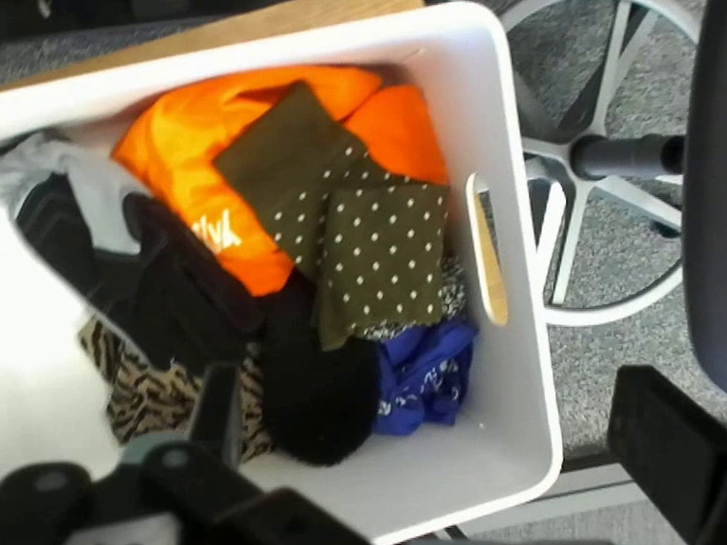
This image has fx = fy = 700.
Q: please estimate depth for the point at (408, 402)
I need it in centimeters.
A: Measured from the camera, the point at (408, 402) is 51.3 centimetres away.
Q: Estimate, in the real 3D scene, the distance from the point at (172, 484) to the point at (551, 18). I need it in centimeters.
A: The Euclidean distance from the point at (172, 484) to the point at (551, 18) measures 133.3 centimetres.
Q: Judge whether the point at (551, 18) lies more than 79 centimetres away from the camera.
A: Yes
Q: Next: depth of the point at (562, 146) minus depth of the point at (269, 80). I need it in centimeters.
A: The point at (562, 146) is farther from the camera than the point at (269, 80) by 64.5 centimetres.
